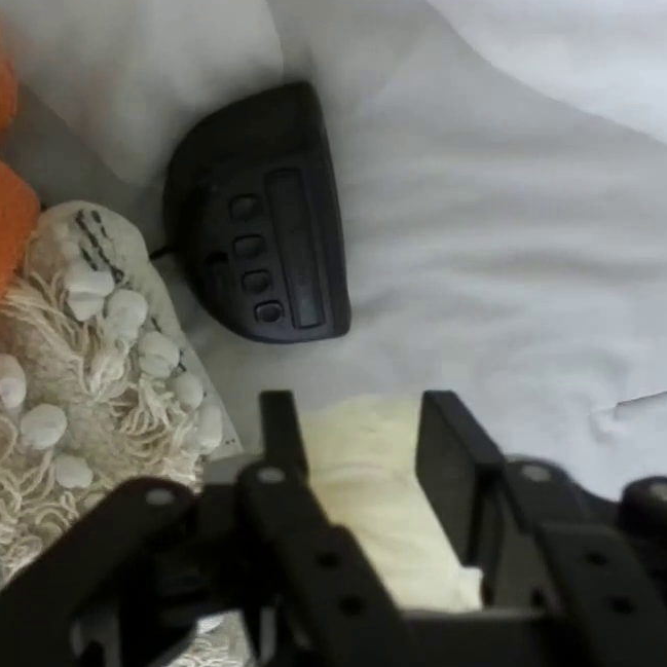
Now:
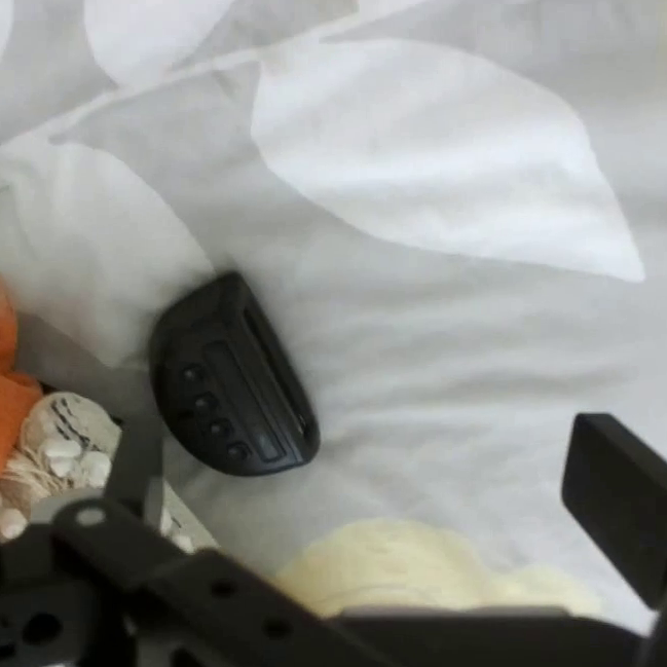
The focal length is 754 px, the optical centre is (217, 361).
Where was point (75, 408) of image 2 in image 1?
[111, 228]
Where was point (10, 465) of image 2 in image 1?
[11, 295]
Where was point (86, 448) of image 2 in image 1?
[118, 285]
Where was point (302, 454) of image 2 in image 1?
[341, 320]
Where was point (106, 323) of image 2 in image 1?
[127, 114]
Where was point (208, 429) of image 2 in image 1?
[240, 278]
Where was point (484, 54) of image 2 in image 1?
out of view
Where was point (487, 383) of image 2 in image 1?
[537, 263]
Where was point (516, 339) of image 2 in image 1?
[584, 217]
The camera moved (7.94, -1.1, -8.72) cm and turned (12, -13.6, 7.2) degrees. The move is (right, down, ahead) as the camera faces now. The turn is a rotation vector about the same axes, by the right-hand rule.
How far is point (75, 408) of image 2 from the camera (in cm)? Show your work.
Match in image 1: (111, 228)
Lens distortion: small
Corrected for the turn = (111, 228) rotated by (-12, 13.6, -7.2) degrees = (286, 391)
Shift in x = 286 - 75 = 211 px
Pixels from centre = 286 - 217 = 69 px
Depth = (focal length * move right - pixels from centre * move ahead) / shift = (754 * 7.94 - 69 * (-8.72)) / 211 = (5986.76 - (-601.68)) / 211 = 6588.44 / 211 = 31.2 cm
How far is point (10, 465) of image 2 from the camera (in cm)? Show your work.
Match in image 1: (11, 295)
Lens distortion: small
Corrected for the turn = (11, 295) rotated by (-12, 13.6, -7.2) degrees = (198, 468)
Shift in x = 198 - 10 = 188 px
Pixels from centre = 198 - 217 = -19 px
Depth = (focal length * move right - pixels from centre * move ahead) / shift = (754 * 7.94 - (-19) * (-8.72)) / 188 = (5986.76 - 165.68) / 188 = 5821.08 / 188 = 31.0 cm
